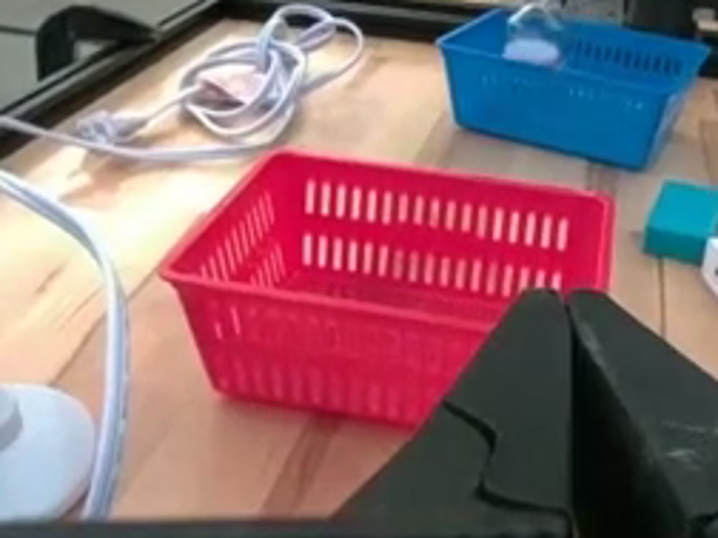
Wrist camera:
> Which way does the teal block near (690, 203) travel if it's shoved outward, away from the photo's middle, left or right?
Right.
> Moving sideways at a steady speed, the teal block near (690, 203) would exit the picture slowest by heading which way, right or left?
Left.
